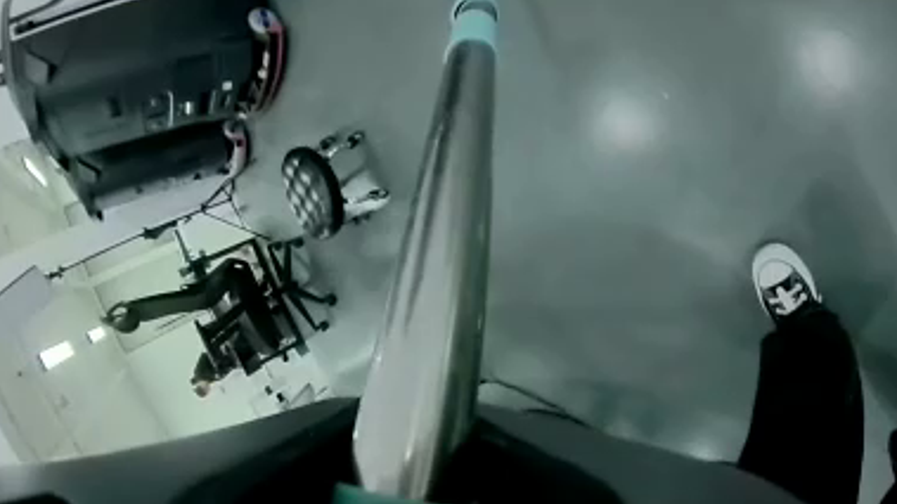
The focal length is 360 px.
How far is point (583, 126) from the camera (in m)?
0.661
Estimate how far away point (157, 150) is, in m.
1.715
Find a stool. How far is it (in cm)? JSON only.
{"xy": [334, 188], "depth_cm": 109.5}
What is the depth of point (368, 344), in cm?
183.9
